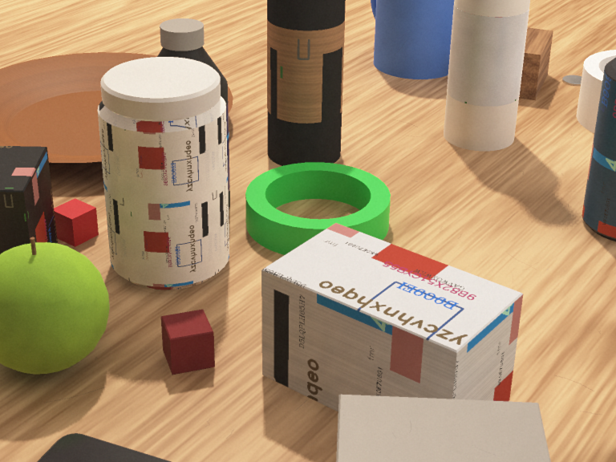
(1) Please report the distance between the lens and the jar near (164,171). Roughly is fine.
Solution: approximately 67 centimetres
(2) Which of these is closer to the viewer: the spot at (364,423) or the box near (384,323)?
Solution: the spot at (364,423)
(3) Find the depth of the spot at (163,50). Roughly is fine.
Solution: approximately 76 centimetres
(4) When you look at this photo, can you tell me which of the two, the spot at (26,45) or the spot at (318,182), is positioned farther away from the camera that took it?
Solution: the spot at (26,45)
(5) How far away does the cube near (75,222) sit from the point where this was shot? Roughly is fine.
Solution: approximately 76 centimetres
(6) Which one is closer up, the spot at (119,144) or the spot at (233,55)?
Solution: the spot at (119,144)
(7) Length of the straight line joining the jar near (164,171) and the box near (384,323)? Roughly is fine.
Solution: approximately 19 centimetres
